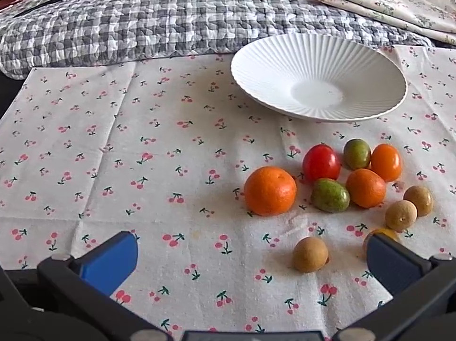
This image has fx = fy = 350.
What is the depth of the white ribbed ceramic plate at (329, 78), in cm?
42.2
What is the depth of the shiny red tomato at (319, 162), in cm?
32.2
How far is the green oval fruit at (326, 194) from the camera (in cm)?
29.5
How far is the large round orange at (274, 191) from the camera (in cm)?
28.4
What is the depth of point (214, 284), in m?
0.25
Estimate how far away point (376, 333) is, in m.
0.06
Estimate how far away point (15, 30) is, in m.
0.50
